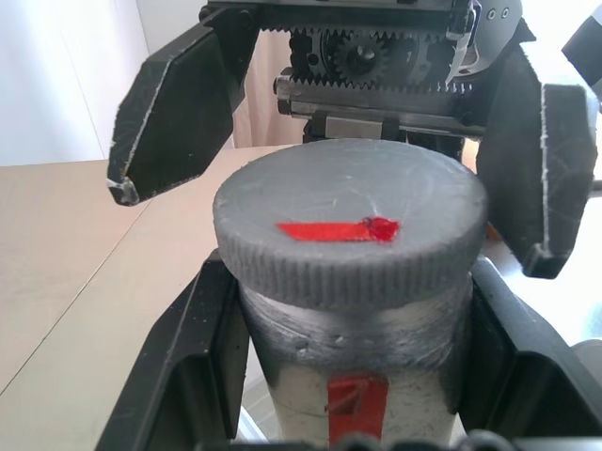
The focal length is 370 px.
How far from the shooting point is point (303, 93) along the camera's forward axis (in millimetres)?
122

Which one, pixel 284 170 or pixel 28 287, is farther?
pixel 28 287

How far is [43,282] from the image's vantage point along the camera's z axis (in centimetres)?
37.3

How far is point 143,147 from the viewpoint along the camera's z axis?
68 millimetres

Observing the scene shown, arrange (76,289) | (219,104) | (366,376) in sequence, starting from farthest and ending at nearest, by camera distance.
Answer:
(76,289) → (219,104) → (366,376)

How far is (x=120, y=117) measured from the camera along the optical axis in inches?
2.75

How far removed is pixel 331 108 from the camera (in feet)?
0.40

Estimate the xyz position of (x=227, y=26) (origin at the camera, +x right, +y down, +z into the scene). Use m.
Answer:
(-0.021, -0.054, 0.099)

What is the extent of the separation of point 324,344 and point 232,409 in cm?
2.5

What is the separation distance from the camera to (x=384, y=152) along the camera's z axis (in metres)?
0.08

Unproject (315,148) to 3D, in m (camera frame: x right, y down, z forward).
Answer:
(0.003, -0.017, 0.083)

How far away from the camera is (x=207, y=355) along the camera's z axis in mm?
60

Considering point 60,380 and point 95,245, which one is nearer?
point 60,380

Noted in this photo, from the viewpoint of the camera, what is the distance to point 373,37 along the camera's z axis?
0.346 feet

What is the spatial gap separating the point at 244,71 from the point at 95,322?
11.71 inches

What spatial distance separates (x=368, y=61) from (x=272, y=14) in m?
0.03

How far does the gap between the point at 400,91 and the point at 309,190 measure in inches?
2.48

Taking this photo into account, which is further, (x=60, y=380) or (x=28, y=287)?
(x=28, y=287)

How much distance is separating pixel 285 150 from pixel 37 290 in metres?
0.39

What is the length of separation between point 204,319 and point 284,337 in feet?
0.05

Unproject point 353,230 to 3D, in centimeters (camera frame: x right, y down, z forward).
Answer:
(0.8, 0.1, 5.7)

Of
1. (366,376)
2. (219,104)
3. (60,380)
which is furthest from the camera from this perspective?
(60,380)

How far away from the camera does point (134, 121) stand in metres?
0.07
